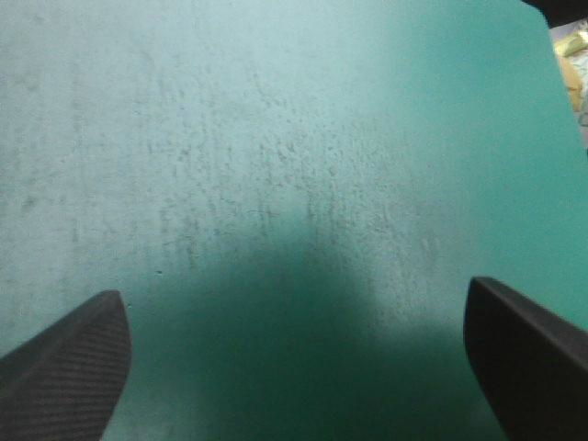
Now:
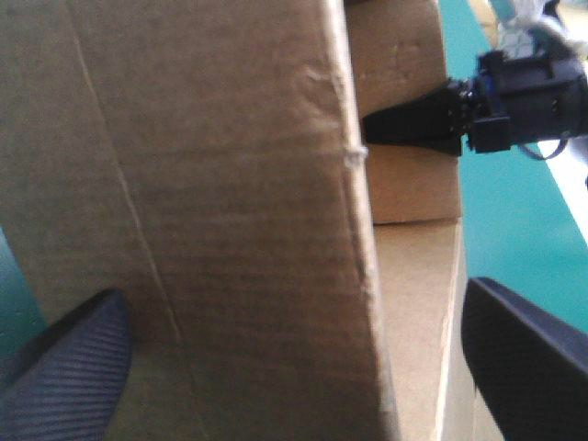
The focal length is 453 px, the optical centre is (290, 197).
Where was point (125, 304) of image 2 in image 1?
on the gripper
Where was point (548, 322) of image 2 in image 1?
on the gripper
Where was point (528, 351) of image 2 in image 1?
on the gripper
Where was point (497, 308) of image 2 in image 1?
on the gripper
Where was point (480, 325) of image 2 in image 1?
on the gripper
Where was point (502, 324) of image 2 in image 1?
on the gripper
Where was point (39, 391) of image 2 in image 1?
on the gripper
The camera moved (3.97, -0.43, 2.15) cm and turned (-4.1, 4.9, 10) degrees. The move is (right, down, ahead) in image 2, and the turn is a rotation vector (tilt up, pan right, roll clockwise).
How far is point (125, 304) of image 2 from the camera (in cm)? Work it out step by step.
Same point in image 1: it moves with the camera, so can't triangulate
Depth by eye ≈ 11.7 cm
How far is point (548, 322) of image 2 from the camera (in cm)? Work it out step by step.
Same point in image 1: it moves with the camera, so can't triangulate
Depth by eye ≈ 9.2 cm
